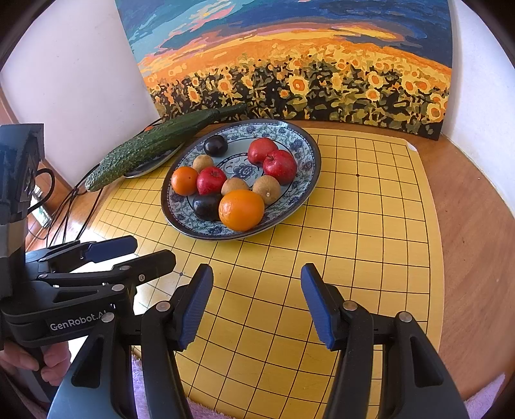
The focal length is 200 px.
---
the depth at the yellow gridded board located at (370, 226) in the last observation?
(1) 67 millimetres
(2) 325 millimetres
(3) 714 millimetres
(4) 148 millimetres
4

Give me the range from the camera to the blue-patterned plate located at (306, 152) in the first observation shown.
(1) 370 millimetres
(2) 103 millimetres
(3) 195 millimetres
3

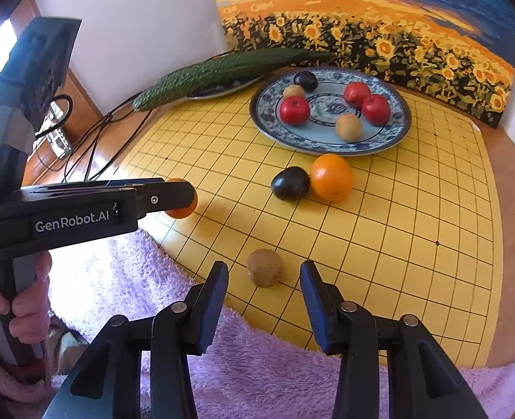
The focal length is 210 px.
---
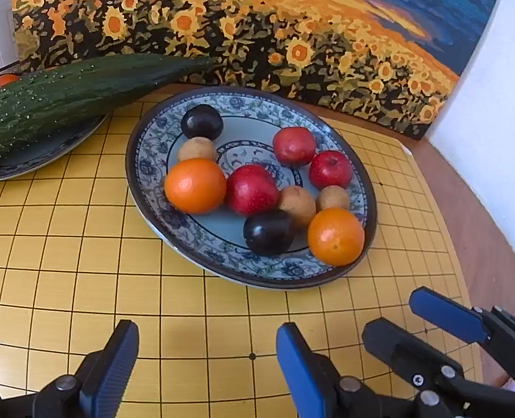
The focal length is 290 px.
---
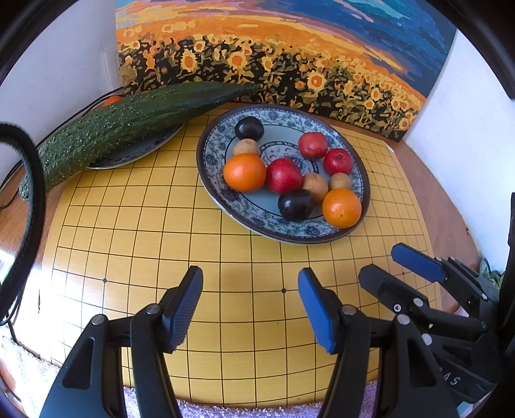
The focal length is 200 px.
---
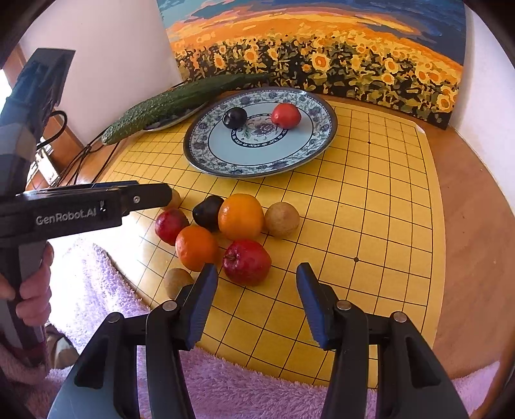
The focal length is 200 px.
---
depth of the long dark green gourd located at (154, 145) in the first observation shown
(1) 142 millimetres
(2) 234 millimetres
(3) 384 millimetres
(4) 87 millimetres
2

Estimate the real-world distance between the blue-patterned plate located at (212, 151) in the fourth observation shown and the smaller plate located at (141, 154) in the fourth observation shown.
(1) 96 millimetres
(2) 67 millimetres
2

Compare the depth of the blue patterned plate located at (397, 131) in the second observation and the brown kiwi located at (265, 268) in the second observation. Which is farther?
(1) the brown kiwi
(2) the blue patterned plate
2

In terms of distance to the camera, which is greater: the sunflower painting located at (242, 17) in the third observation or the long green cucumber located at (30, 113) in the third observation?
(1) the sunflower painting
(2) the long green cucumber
1

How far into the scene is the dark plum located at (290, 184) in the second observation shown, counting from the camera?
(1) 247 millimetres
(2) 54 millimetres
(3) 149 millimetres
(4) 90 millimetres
3

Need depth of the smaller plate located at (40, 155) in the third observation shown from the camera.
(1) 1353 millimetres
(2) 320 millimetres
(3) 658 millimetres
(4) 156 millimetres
4

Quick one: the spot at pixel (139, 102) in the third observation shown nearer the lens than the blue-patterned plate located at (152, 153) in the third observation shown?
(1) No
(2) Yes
1

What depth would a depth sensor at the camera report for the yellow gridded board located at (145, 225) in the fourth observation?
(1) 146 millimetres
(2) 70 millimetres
1

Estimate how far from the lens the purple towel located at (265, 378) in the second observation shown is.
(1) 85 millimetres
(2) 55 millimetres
1

